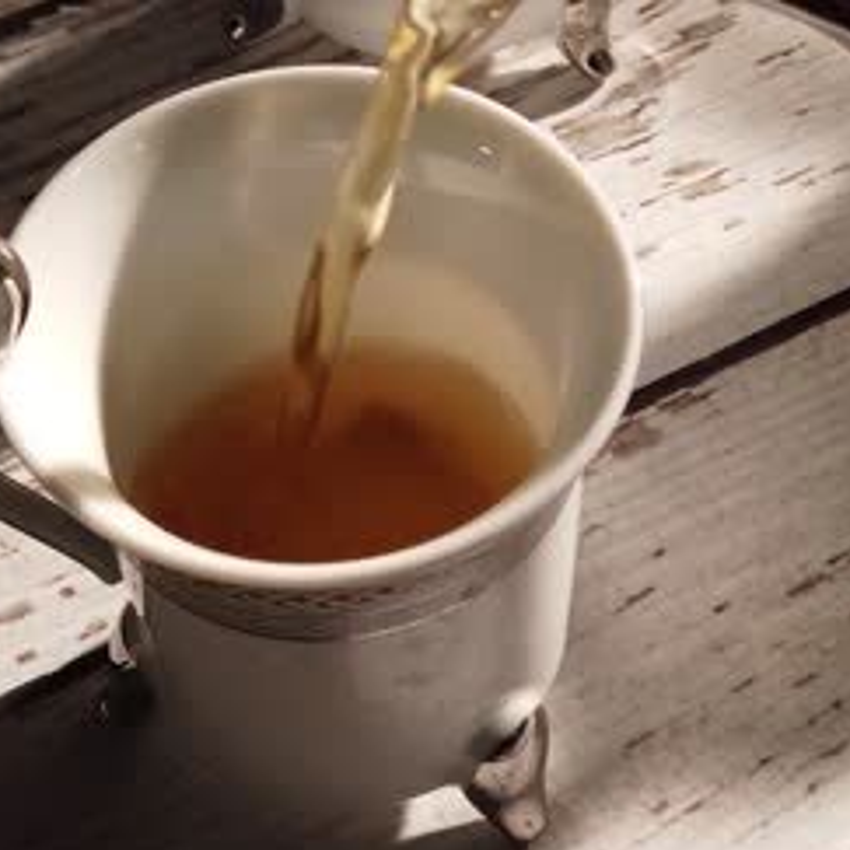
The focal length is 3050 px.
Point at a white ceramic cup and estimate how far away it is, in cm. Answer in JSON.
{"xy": [208, 313], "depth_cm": 41.8}
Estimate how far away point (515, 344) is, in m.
0.410
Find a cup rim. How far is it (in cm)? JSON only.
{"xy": [418, 554], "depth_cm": 35.3}
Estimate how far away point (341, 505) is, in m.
0.424
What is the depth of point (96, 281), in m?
0.391
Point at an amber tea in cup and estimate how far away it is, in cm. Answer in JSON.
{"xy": [348, 466], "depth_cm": 43.1}
